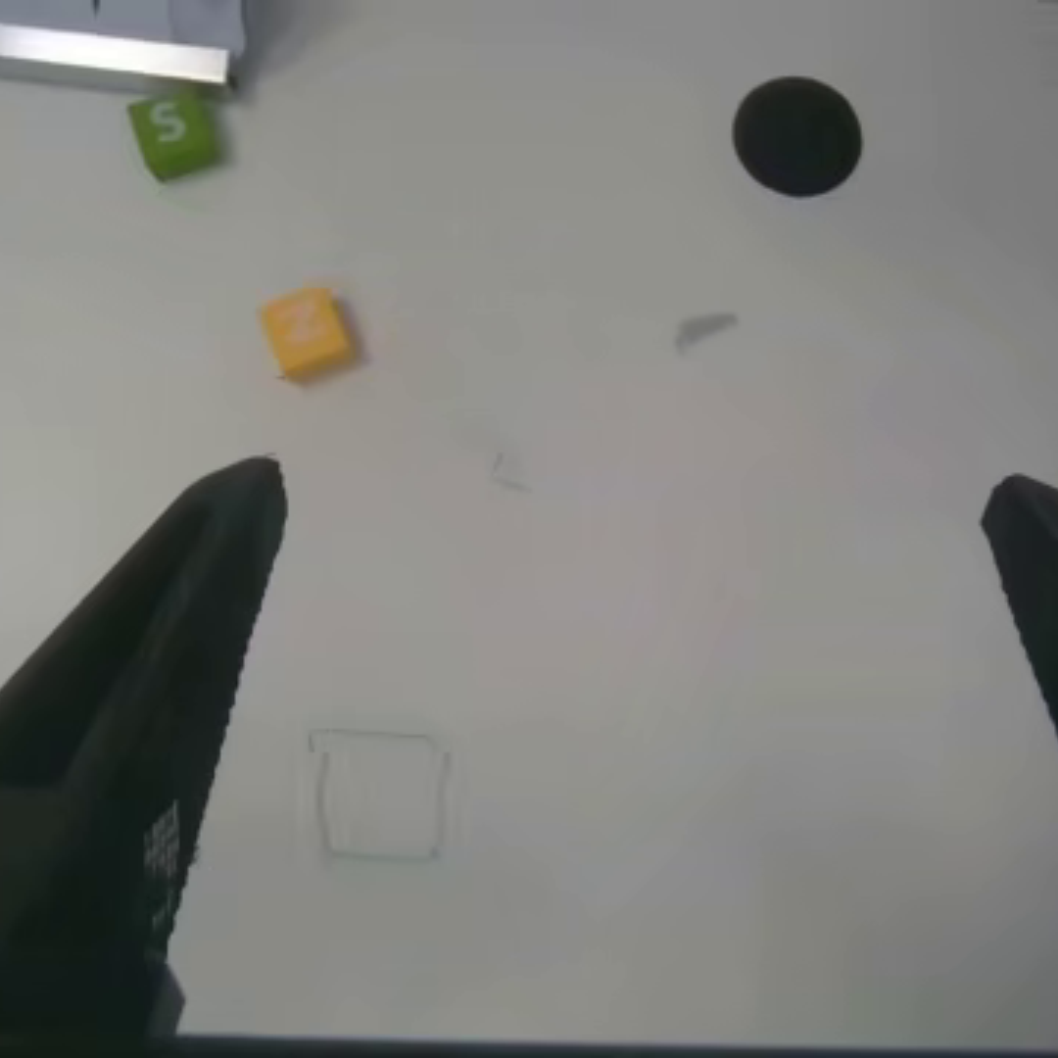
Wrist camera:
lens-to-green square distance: 16 inches.
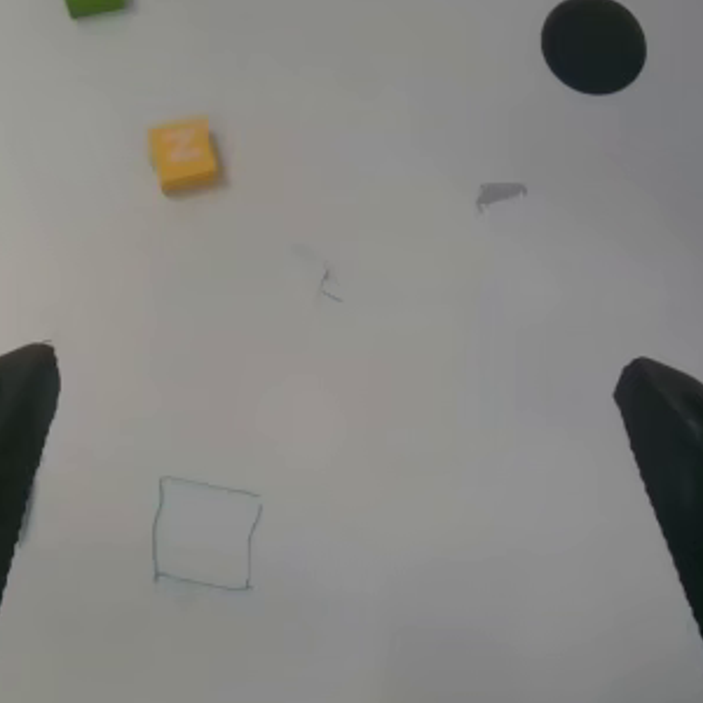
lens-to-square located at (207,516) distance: 15 inches.
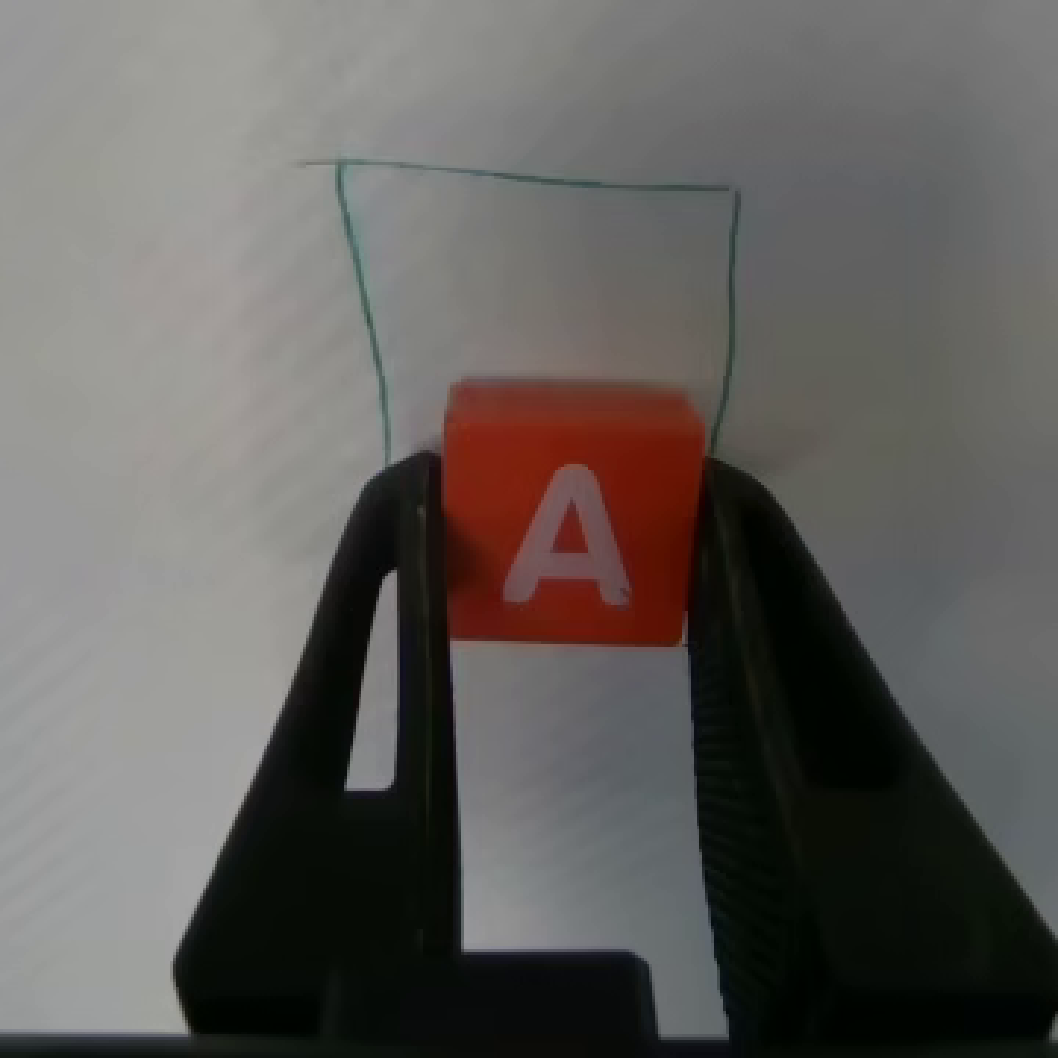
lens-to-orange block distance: 4 inches.
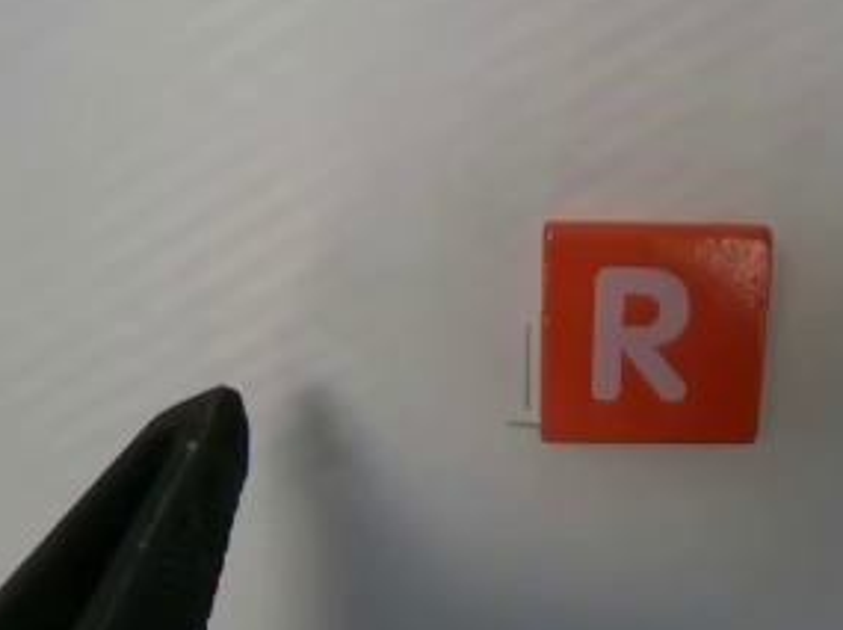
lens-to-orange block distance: 5 inches.
